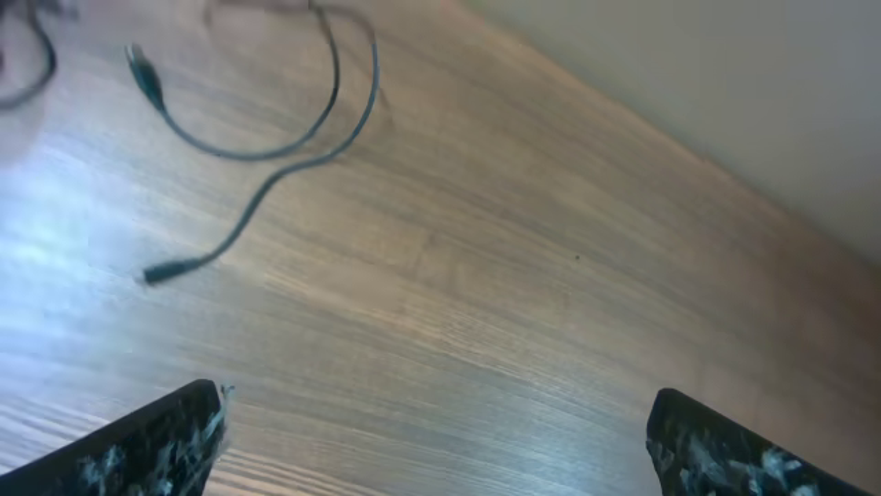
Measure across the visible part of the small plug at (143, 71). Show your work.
Real size ≈ 6.1 cm
Opposite edges: (130, 45), (163, 111)
Size in pixels = √((163 − 130)² + (111 − 45)²) = 74 px
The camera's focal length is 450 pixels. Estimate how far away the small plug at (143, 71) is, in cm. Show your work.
Depth = focal length × real size / size in pixels = 450 × 6.1 / 74 = 37.1 cm
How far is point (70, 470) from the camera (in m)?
0.06
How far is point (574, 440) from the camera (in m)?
0.43
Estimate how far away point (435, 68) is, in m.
0.47
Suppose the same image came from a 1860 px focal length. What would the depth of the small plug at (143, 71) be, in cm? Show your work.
Depth = focal length × real size / size in pixels = 1860 × 6.1 / 74 = 153.3 cm
